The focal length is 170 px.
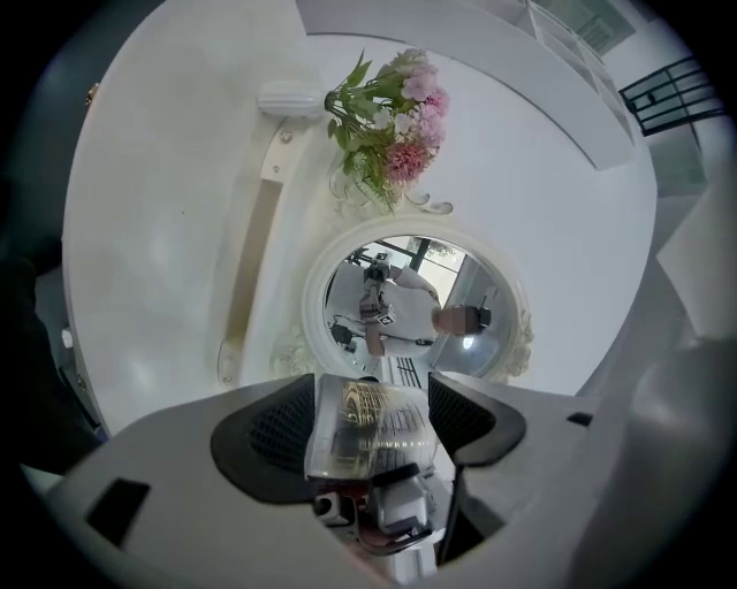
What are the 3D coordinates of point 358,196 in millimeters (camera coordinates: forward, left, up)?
(364, 26, 217)

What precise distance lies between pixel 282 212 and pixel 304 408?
1.027 ft

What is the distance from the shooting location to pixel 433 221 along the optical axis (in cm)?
37.0

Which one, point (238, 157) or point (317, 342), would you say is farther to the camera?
point (317, 342)

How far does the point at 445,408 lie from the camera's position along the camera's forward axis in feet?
0.229

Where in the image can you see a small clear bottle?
(363, 422)

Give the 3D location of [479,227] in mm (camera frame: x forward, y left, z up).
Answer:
(371, -269, 159)

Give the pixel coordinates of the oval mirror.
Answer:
[402, 307]

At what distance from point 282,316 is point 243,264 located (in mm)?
161

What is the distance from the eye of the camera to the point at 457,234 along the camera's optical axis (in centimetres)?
37.4

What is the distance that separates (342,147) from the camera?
23.2 centimetres

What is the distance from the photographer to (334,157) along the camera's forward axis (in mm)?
351

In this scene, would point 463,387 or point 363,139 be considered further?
point 363,139

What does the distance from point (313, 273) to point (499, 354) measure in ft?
1.894

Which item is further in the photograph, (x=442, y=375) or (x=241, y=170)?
(x=241, y=170)

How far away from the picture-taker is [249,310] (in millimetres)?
362

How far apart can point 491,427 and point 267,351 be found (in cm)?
50.4

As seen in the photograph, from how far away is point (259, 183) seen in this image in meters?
0.280

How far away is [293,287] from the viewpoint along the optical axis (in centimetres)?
40.2
